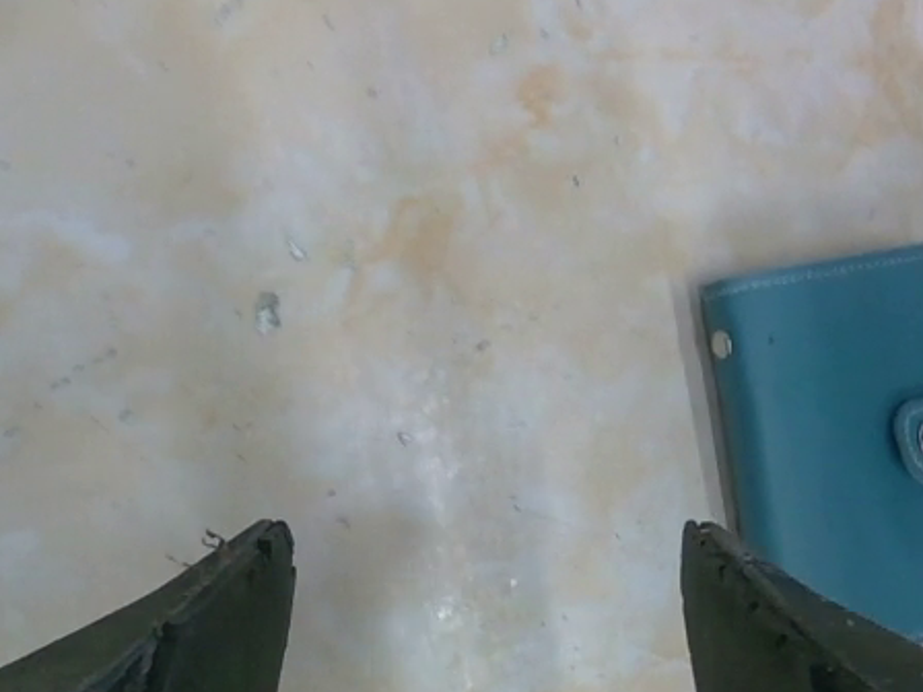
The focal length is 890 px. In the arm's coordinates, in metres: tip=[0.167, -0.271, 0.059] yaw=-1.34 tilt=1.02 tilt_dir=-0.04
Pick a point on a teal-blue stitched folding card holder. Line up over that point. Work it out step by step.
Teal-blue stitched folding card holder: pixel (849, 400)
Where the gripper would land: (394, 538)
Gap right in the image ≈ 0.116 m
Gap up in the image ≈ 0.034 m
Image right, in the arm's axes = (cos(yaw), sin(yaw)) = (cos(-1.34), sin(-1.34)) = (0.229, -0.973)
Image up, in the arm's axes = (-sin(yaw), cos(yaw)) = (0.973, 0.229)
Move = gap right × image right + gap up × image up = 0.116 × (0.229, -0.973) + 0.034 × (0.973, 0.229) = (0.060, -0.105) m
New position = tip + move = (0.167, -0.271) + (0.060, -0.105) = (0.227, -0.376) m
Length of the move = √(0.060² + (-0.105)²) = 0.121 m
Lined up to begin with (within 0.02 m)? 0.121 ≥ 0.02, so no
